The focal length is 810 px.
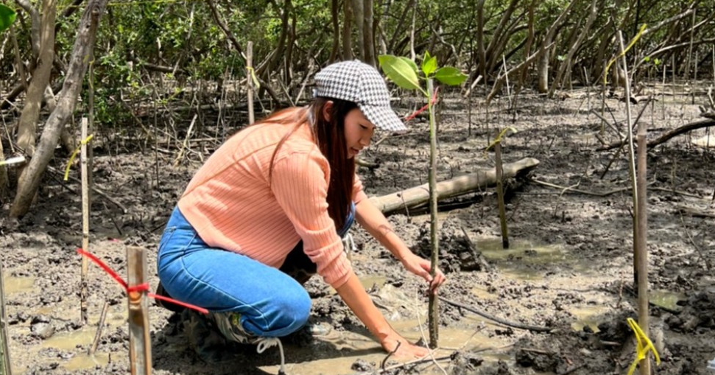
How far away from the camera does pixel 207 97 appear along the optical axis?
34.6 feet

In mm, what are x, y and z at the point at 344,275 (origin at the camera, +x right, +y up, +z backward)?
(-43, -308, -2803)

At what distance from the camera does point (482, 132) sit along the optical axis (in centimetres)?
896

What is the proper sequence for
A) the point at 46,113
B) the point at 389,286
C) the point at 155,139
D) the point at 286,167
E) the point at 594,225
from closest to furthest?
1. the point at 286,167
2. the point at 389,286
3. the point at 594,225
4. the point at 155,139
5. the point at 46,113

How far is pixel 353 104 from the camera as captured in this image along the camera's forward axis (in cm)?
278

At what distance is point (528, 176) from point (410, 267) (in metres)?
3.06

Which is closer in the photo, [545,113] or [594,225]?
[594,225]

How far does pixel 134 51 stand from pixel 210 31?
789 millimetres

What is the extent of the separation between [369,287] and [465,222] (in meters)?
1.34

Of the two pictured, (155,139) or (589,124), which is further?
(589,124)

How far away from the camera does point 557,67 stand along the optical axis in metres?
18.8

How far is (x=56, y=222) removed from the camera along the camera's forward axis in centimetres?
529

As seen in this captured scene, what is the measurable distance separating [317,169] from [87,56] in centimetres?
280

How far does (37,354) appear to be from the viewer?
3.27 metres

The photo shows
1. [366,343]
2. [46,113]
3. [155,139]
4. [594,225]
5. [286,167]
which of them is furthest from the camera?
[46,113]

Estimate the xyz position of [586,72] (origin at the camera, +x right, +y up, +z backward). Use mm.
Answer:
(4547, 2281, -15914)

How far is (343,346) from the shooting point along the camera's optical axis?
3265mm

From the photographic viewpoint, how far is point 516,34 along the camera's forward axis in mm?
21365

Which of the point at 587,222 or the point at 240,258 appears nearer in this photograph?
the point at 240,258

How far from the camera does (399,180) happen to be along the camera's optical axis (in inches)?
255

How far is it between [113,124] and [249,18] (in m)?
2.56

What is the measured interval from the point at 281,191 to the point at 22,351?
1.38 meters

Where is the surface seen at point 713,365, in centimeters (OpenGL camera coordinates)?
(132, -66, -296)
